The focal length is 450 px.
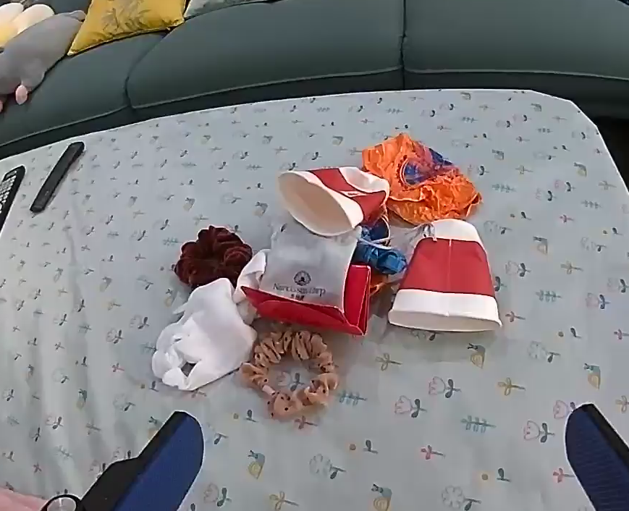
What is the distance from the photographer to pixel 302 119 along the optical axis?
0.59 metres

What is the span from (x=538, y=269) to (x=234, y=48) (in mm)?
889

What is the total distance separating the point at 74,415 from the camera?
363 millimetres

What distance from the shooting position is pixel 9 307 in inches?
18.84

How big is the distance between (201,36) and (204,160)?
0.67 metres

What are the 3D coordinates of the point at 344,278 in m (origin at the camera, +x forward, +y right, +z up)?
(0.350, 0.024, -0.018)

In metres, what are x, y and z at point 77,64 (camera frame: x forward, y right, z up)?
(1.159, -0.754, 0.593)

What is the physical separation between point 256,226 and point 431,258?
19.7 cm

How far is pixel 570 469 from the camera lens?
249 millimetres

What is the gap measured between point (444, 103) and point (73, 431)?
1.895 ft

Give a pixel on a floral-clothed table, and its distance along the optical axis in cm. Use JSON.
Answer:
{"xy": [451, 433], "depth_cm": 29.1}

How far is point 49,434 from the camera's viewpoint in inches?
13.91

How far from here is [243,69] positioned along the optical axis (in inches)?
38.05

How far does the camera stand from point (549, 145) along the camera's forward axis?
1.524 ft

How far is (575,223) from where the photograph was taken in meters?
0.39

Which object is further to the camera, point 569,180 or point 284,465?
point 569,180

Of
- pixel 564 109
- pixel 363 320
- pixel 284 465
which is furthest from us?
pixel 564 109

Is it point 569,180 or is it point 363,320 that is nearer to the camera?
point 363,320
